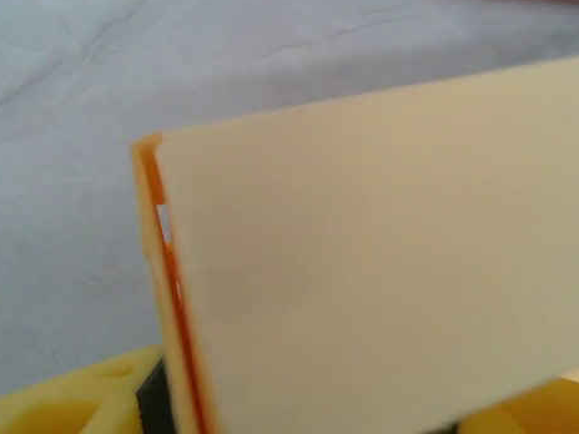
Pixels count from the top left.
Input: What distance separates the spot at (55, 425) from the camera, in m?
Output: 0.073
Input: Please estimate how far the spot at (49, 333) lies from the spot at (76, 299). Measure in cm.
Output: 1.3
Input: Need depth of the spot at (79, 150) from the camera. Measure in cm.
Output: 17.8
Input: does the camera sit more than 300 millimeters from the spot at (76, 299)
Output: no
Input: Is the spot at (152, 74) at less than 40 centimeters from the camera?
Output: yes
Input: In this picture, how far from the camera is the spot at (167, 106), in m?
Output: 0.186
